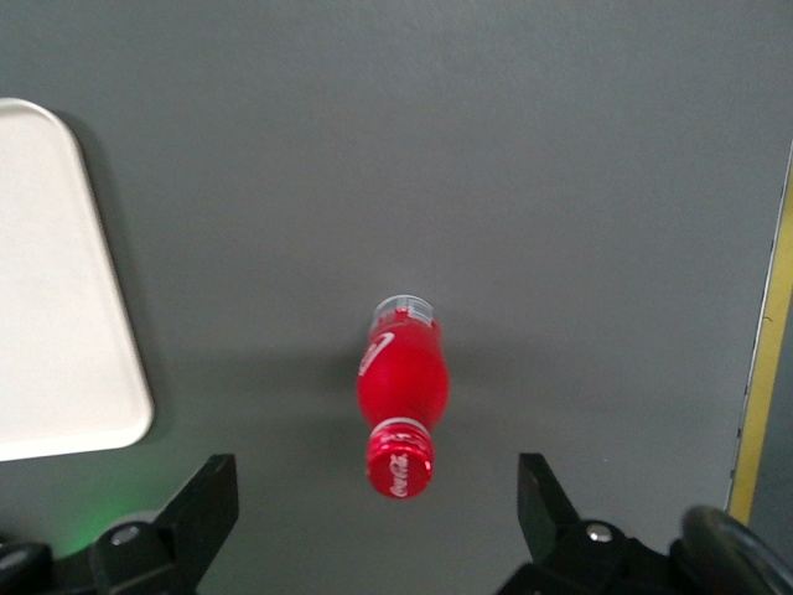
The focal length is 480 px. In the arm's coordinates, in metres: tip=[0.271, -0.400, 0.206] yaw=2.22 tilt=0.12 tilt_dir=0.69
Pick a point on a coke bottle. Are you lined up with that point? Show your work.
Coke bottle: pixel (403, 377)
Spot straight below the gripper: (384, 343)
Offset right in the image: about 0.010 m
Offset up in the image: about -0.008 m
Image right, in the arm's axes = (cos(yaw), sin(yaw)) = (cos(2.22), sin(2.22)) = (-0.605, 0.797)
Image up, in the arm's axes = (-sin(yaw), cos(yaw)) = (-0.797, -0.605)
Move = offset right * image right + offset up * image up = 0.010 * (-0.605, 0.797) + (-0.008) * (-0.797, -0.605) = (0.000, 0.013) m
New position = tip + move = (0.271, -0.400) + (0.000, 0.013) = (0.271, -0.387) m
Length of the move = sqrt(0.000^2 + 0.013^2) = 0.013 m
Lined up (within 0.02 m)? 0.013 < 0.02, so yes
